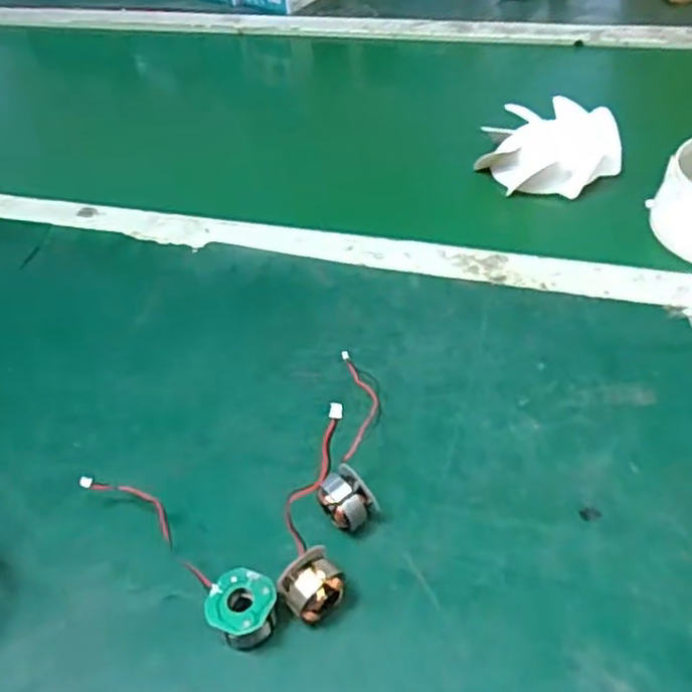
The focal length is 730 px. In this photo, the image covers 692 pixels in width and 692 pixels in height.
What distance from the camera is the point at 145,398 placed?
45.5cm

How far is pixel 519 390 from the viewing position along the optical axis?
0.440 meters

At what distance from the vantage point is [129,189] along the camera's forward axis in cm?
101.2

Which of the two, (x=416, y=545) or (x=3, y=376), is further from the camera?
(x=3, y=376)

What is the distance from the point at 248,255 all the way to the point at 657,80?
24.96 inches

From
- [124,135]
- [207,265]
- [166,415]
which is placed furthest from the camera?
[124,135]

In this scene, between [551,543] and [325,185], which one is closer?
[551,543]

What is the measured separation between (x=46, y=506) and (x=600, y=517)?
0.297m

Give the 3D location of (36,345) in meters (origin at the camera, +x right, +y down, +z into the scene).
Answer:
(-0.214, 0.000, 0.504)

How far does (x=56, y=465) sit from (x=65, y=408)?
4.3cm

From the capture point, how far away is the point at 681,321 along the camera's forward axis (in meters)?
0.472

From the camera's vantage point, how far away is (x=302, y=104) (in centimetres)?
104.0

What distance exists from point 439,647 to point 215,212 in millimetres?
821

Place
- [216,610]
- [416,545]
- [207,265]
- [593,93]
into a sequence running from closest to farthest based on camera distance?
[216,610], [416,545], [207,265], [593,93]

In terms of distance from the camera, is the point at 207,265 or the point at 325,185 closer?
the point at 207,265

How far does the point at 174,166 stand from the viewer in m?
1.051

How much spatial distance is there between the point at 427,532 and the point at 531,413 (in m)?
0.103

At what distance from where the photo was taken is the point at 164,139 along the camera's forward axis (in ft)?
3.538

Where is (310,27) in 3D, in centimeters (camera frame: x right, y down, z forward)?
(-4.4, -39.6, 90.7)

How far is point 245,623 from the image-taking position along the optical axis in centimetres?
32.7

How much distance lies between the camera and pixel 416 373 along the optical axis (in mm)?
453

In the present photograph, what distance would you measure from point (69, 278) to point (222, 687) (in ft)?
1.147

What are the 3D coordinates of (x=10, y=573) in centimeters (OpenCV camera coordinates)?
(-17.3, 11.7, 37.5)
